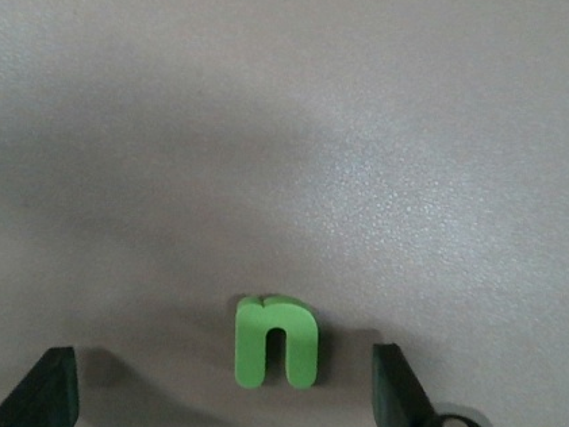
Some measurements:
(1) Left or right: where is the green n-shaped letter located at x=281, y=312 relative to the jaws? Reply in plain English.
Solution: Measured against the claw, the green n-shaped letter located at x=281, y=312 lies right.
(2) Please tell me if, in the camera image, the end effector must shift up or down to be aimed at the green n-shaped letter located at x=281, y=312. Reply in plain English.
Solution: In the wrist camera frame, the gripper points at the green n-shaped letter located at x=281, y=312 by going up.
